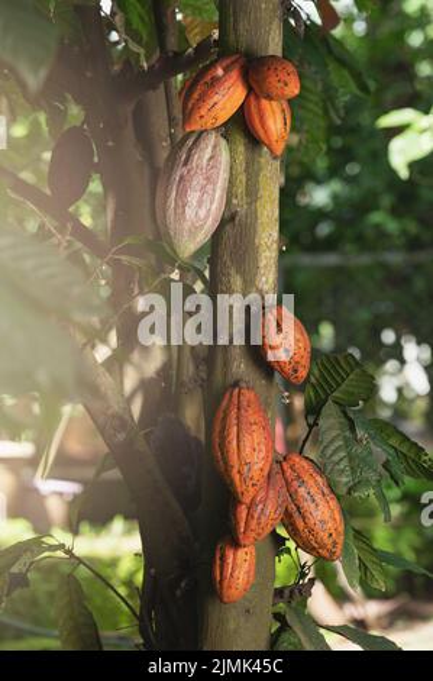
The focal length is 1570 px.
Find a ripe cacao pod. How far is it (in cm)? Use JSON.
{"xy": [193, 190], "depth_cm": 229.9}
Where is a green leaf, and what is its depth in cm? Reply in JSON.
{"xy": [345, 454], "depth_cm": 239.7}
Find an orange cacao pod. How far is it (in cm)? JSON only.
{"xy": [242, 442], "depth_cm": 221.0}
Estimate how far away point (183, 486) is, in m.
2.542
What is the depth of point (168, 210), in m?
2.358
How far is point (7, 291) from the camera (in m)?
1.524
